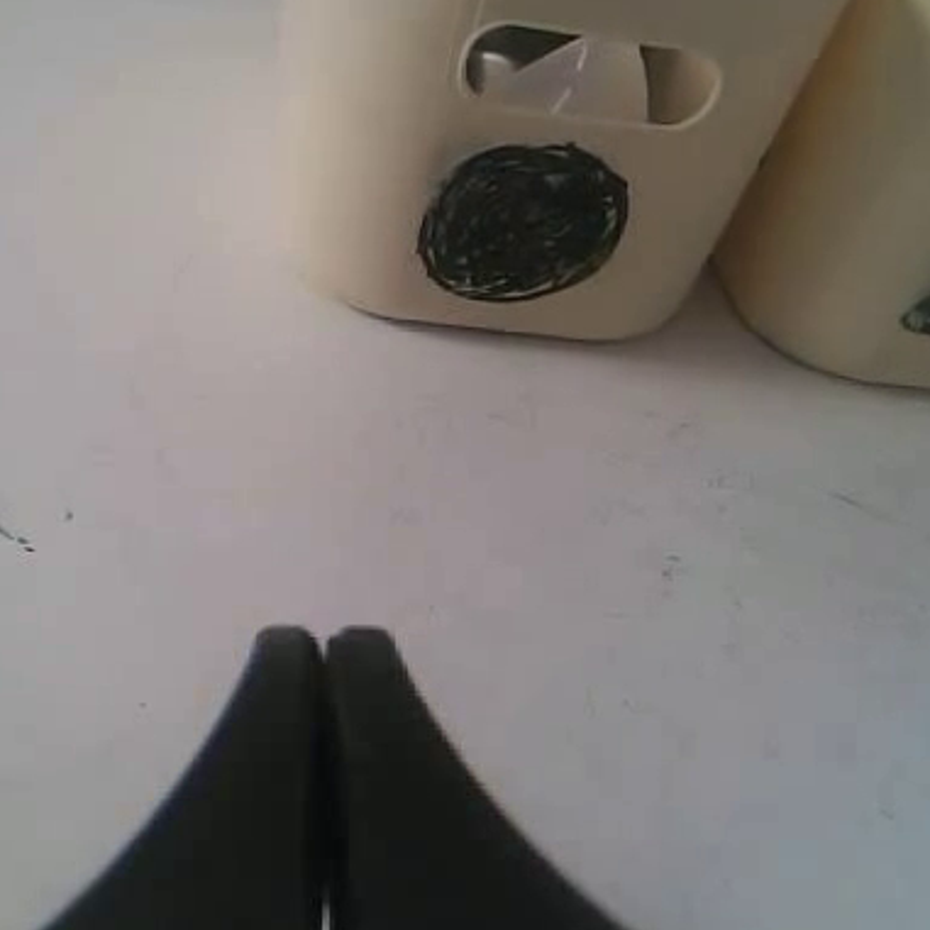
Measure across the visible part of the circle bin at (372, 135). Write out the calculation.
Real span ≈ 15.5 cm
Opposite edges: (291, 102), (792, 102)
Apparent span = 792 - 291 = 501 px
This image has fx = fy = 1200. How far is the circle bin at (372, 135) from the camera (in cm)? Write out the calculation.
Distance from the camera = focal length · real span / apparent span = 1200 · 15.5 / 501 = 37.1 cm
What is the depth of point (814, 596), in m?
0.350
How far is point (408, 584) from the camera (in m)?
0.323
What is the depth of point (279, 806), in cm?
8.3
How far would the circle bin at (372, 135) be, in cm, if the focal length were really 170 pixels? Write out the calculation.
Distance from the camera = focal length · real span / apparent span = 170 · 15.5 / 501 = 5.3 cm
